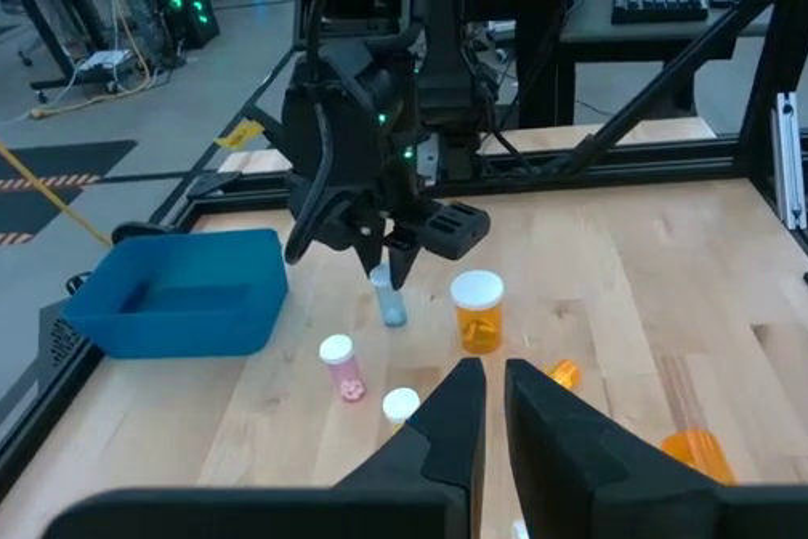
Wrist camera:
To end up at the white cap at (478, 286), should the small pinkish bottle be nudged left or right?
right

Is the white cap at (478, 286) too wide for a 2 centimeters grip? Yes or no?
yes

